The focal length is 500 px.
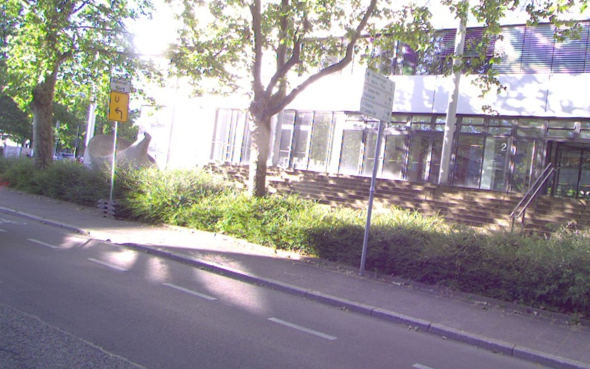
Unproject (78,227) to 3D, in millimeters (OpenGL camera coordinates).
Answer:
(-4749, -930, -11991)

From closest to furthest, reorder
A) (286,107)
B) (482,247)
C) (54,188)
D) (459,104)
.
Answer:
(482,247) < (286,107) < (54,188) < (459,104)

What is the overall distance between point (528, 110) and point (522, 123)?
492cm

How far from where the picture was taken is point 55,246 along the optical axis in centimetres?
944

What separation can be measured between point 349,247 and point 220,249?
2.67 metres

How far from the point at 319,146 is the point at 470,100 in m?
16.5

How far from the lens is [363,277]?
9.05 meters

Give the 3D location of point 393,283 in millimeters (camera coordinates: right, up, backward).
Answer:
(1738, -1682, -8714)

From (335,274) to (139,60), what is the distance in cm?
1474

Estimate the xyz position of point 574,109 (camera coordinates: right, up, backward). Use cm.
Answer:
(1093, 283, -1857)

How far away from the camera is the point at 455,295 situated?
8122 millimetres

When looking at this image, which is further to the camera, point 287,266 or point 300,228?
point 300,228

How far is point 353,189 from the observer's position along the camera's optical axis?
18.9 m

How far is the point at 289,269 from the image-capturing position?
30.2 ft

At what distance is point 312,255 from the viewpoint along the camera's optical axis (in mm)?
10396

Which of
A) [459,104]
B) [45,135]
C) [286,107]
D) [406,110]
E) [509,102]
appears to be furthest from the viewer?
[406,110]

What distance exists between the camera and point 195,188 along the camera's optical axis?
13343mm

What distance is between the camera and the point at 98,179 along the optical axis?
48.4 ft

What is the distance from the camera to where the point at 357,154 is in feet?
87.3

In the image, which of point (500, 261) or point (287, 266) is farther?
point (287, 266)

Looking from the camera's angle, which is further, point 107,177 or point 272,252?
point 107,177

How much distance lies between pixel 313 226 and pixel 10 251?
5.16 meters

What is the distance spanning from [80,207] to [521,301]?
41.4 feet
